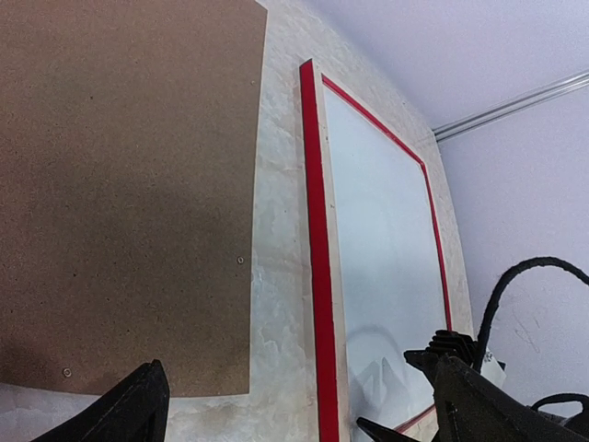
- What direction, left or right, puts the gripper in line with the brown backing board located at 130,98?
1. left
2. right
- 1
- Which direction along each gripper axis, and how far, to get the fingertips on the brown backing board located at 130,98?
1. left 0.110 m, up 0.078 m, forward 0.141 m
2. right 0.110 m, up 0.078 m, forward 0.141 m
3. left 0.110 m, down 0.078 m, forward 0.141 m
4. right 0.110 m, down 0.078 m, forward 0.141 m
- 1
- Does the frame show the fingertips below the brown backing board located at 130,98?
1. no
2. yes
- 2
